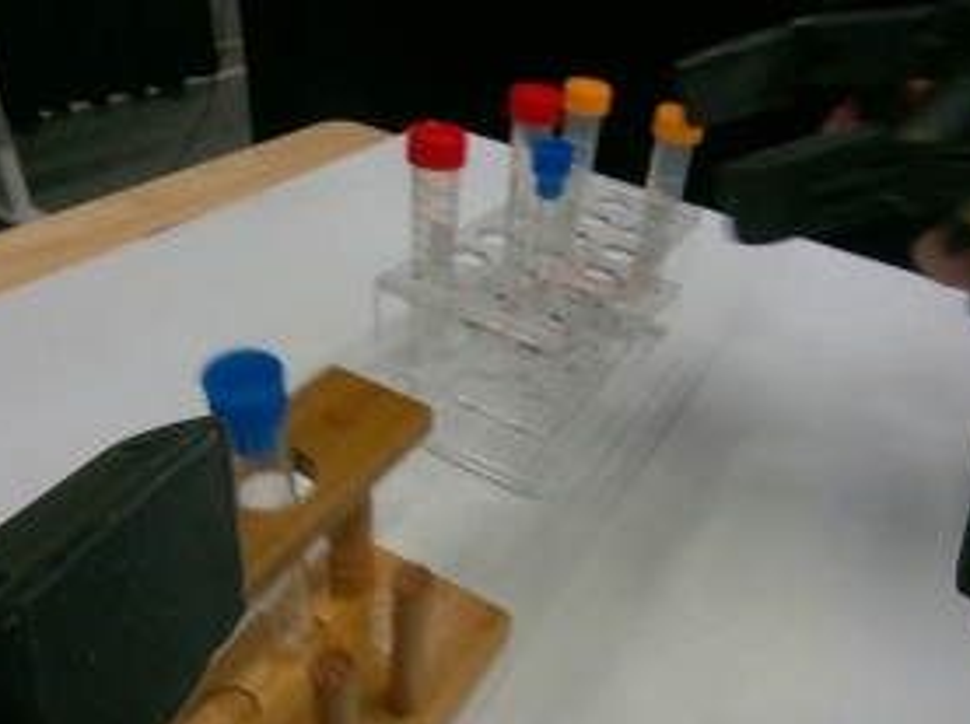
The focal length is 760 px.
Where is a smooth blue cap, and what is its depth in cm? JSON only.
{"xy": [243, 375], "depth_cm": 15.4}
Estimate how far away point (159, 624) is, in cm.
7.2
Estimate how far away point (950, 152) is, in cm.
18.0
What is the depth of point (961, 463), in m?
0.358
